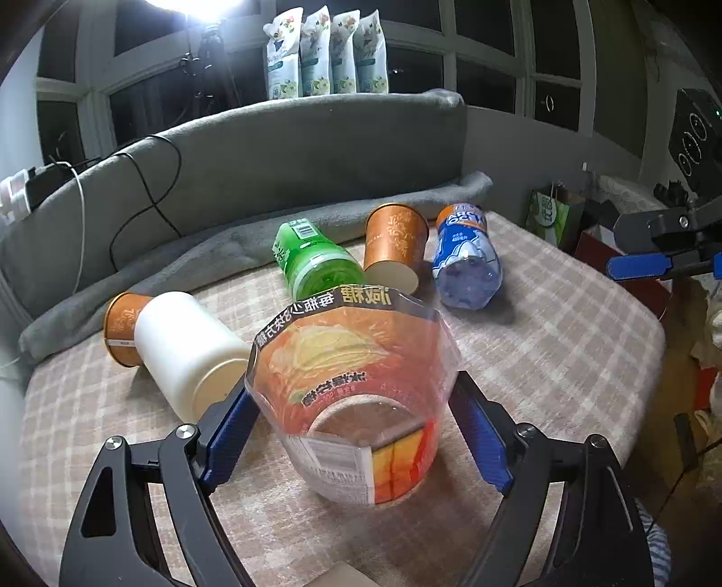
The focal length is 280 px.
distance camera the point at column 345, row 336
0.088 meters
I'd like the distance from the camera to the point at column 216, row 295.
0.287 meters
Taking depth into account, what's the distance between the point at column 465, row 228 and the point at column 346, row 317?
0.200 meters
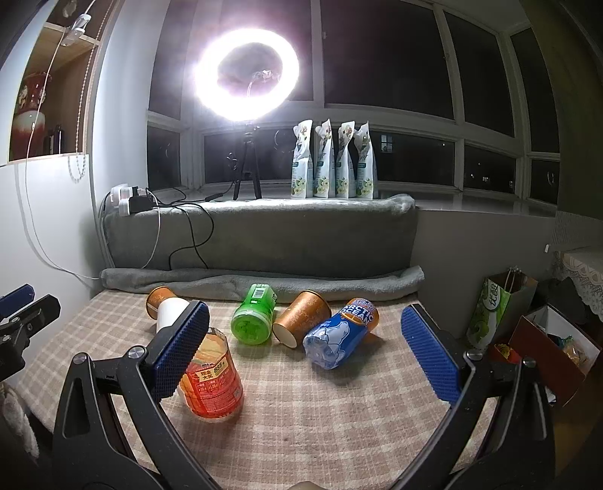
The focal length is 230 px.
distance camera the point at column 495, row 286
0.461 meters
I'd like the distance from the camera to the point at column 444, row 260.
0.495 meters
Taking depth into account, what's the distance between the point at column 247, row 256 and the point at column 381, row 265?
0.296 meters
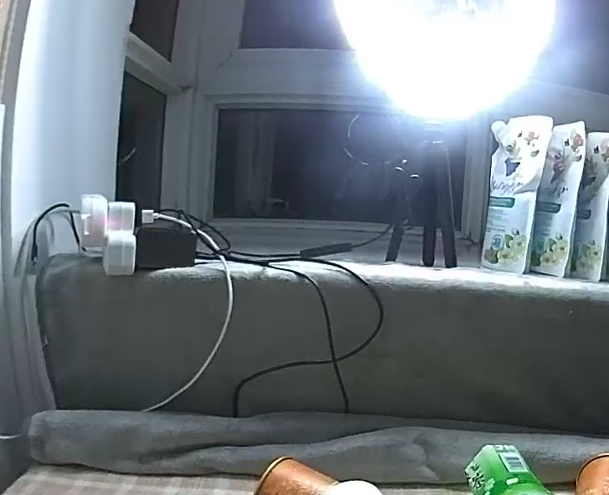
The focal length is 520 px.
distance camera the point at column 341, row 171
1.284 meters
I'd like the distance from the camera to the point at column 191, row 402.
0.510 meters
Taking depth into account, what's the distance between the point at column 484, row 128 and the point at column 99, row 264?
1.013 meters
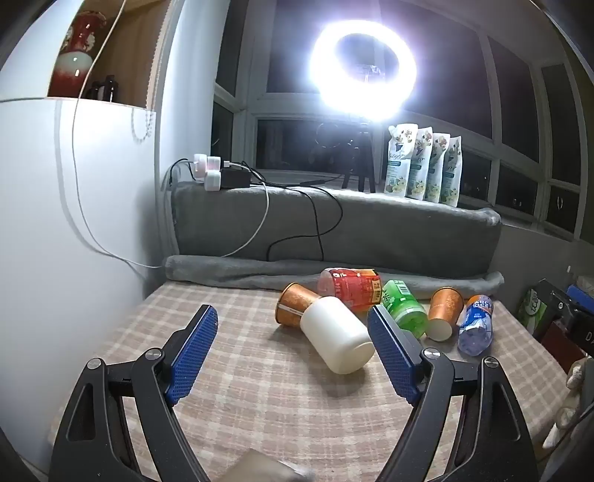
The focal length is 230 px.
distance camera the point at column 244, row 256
0.487 meters
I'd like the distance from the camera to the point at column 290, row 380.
0.251 meters
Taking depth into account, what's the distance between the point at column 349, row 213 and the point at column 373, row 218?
0.051 meters
